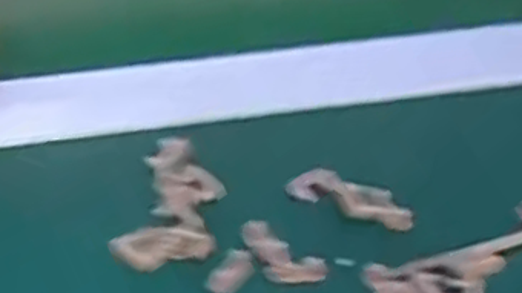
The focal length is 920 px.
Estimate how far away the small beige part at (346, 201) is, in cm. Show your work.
Opposite edges: (288, 181), (413, 226)
Physical size ~ 5.5 cm
Size in pixels = sqrt((413 - 288)**2 + (226 - 181)**2) = 133 px
Distance from the camera = focal length * physical size / size in pixels = 920 * 5.5 / 133 = 38.0 cm
